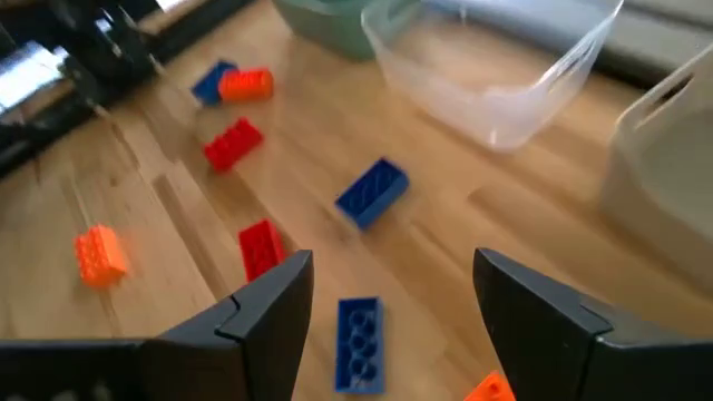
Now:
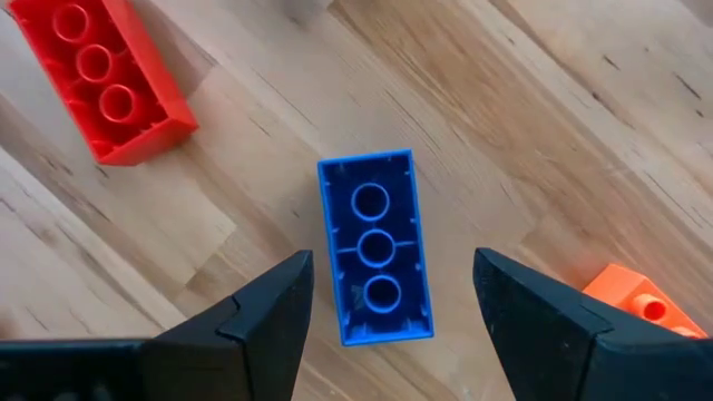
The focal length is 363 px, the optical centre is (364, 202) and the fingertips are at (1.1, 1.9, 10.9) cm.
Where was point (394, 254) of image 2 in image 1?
[365, 346]
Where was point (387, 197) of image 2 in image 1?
[364, 316]
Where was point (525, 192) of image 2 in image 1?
[444, 327]
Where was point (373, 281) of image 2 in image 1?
[354, 360]
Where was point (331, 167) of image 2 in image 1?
[343, 302]
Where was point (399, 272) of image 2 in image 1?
[366, 356]
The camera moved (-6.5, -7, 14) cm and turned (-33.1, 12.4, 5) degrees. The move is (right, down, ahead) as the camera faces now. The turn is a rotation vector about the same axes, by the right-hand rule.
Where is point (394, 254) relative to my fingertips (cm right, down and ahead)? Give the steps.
Same point in image 1: (365, 346)
Lens distortion: small
With the camera's turn undone = (365, 346) rotated by (33.1, -12.4, -5) degrees = (288, 131)
Disparity in y = 131 - 254 = -123 px
Pixels from centre = 131 - 202 = -71 px
Depth = (focal length × move down - pixels from centre × move ahead) / disparity = (363 × (-7) - (-71) × 14) / (-123) = (-2541 - (-994)) / (-123) = -1547 / (-123) = 12.6 cm
Right of the camera = (x - centre x) × depth / focal length = (394 - 364) × 12.6 / 363 = 1.0 cm
Down from the camera = (y - centre y) × depth / focal length = (254 - 202) × 12.6 / 363 = 1.8 cm
Offset = (right, down, depth) - fingertips = (1.0, 1.8, 12.6) - (1.1, 1.9, 10.9) = (-0.1, -0.1, 1.7) cm
Between the fingers? no
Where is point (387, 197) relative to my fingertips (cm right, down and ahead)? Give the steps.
Same point in image 1: (364, 316)
Lens distortion: small
With the camera's turn undone = (364, 316) rotated by (33.1, -12.4, -5) degrees = (283, 103)
Disparity in x = 283 - 387 = -104 px
Pixels from centre = 283 - 364 = -81 px
Depth = (focal length × move right - pixels from centre × move ahead) / disparity = (363 × (-6.5) - (-81) × 14) / (-104) = (-2359.5 - (-1134)) / (-104) = -1225.5 / (-104) = 11.8 cm
Right of the camera = (x - centre x) × depth / focal length = (387 - 364) × 11.8 / 363 = 0.7 cm
Down from the camera = (y - centre y) × depth / focal length = (197 - 202) × 11.8 / 363 = -0.2 cm
Offset = (right, down, depth) - fingertips = (0.7, -0.2, 11.8) - (1.1, 1.9, 10.9) = (-0.4, -2.1, 0.9) cm
Between the fingers? no
